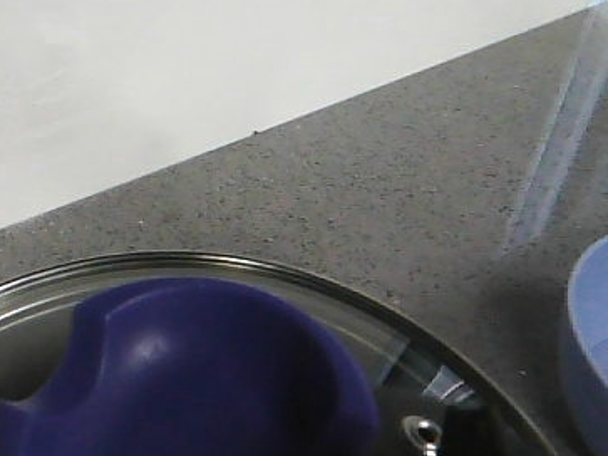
Which of the two, the spot at <595, 116> or the spot at <20, 416>, is further from the camera? Answer: The spot at <595, 116>.
Which of the two, the spot at <170, 448> or the spot at <4, 170>, is further from the camera? Answer: The spot at <4, 170>.
Which of the two, the spot at <186, 74> or the spot at <590, 72>, is further from the camera? Answer: The spot at <590, 72>.
If you measured straight from the spot at <4, 170> to the spot at <595, 116> with a ruler, what would you get? Answer: 40.1 centimetres.
Can you tell how far the spot at <483, 265> is from the camera? Answer: 46.4 centimetres.
